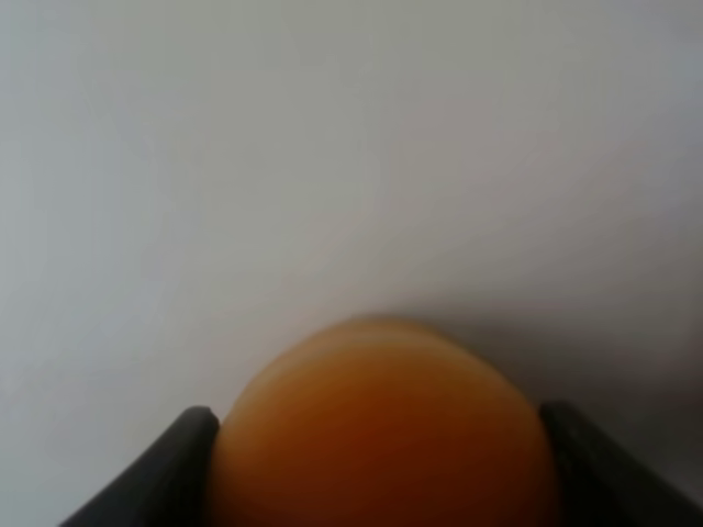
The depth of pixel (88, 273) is 12.5 cm.
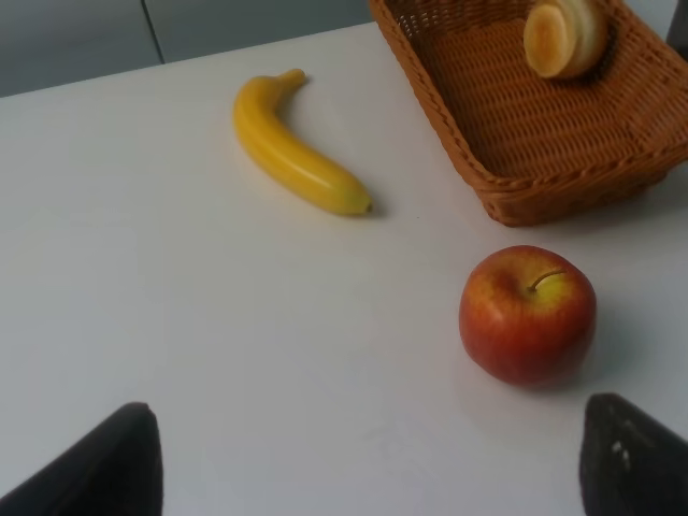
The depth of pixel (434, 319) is 43.1 cm.
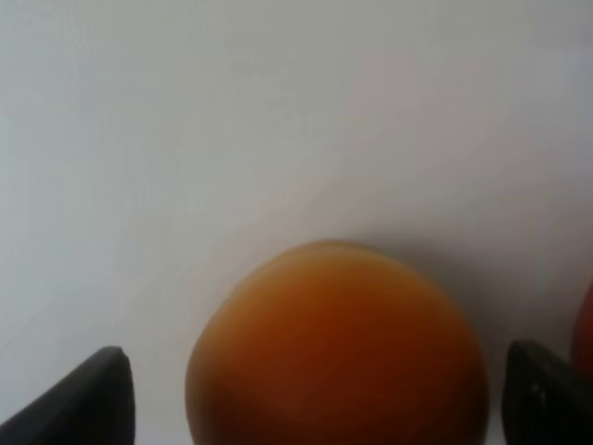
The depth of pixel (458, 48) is 13.2 cm.
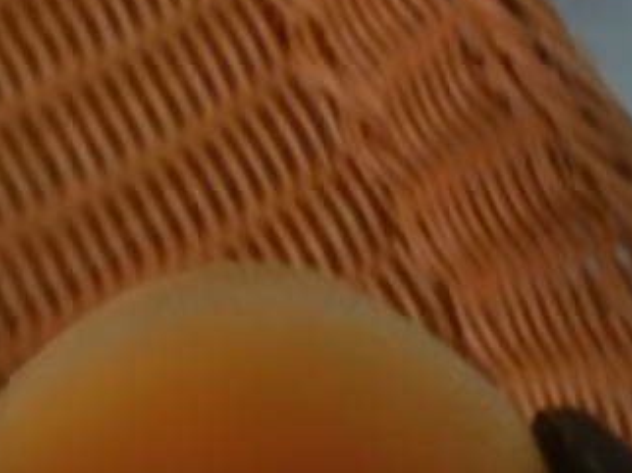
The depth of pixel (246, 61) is 26.9 cm.
